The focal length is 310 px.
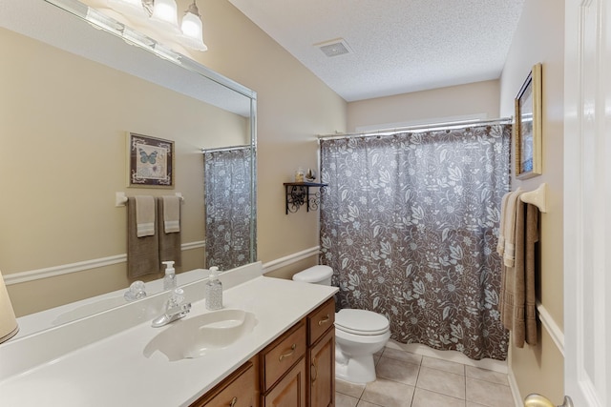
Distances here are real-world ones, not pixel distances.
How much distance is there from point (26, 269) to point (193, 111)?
3.03ft

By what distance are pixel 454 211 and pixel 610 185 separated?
206 cm

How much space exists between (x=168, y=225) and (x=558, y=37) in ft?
5.74

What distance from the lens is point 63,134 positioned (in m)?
1.03

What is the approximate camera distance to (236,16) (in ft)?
5.93

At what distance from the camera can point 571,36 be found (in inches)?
23.7

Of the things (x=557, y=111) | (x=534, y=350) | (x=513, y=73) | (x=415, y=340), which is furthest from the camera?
(x=415, y=340)

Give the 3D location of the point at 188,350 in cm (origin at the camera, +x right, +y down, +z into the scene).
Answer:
(-46, 58, 121)

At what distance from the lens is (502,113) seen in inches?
100

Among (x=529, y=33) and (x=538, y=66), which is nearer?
(x=538, y=66)

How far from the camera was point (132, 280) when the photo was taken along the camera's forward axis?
124cm

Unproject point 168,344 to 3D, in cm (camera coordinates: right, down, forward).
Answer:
(-51, 53, 114)

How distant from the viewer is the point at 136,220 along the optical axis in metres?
1.26

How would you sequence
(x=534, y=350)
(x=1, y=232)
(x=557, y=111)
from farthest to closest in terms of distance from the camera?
(x=534, y=350), (x=557, y=111), (x=1, y=232)

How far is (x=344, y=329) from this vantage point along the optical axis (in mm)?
2141

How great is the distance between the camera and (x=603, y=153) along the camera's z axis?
18.4 inches

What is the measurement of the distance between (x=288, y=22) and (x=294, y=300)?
5.54 feet

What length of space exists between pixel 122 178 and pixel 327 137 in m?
1.89

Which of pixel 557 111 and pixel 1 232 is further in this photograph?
pixel 557 111

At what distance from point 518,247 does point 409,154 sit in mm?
1240

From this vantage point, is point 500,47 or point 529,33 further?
point 500,47

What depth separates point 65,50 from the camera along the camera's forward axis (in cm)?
103

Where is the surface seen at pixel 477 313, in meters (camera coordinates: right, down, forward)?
(1.31, 0.83, 2.33)
